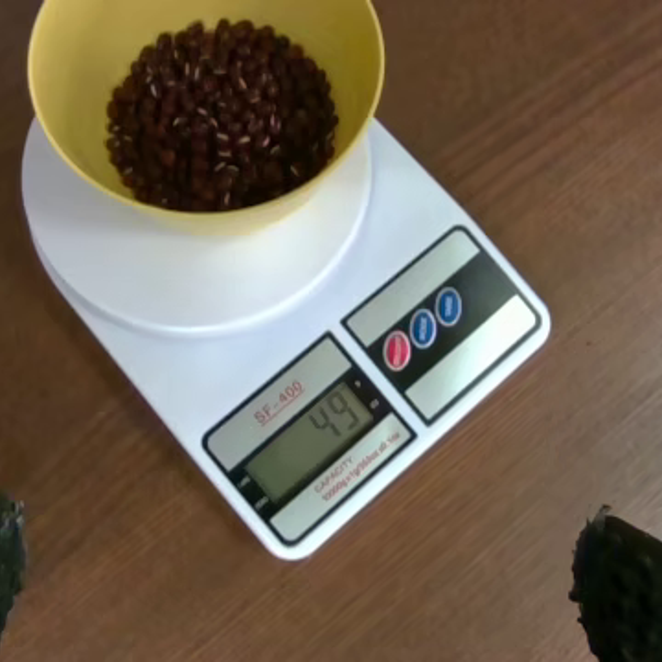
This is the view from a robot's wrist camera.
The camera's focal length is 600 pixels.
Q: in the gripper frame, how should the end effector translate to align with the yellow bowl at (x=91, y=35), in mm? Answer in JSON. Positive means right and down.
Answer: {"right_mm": -81, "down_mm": -74}
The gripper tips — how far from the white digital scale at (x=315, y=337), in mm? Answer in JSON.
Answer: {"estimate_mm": 151}
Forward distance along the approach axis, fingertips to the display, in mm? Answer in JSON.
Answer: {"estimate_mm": 129}
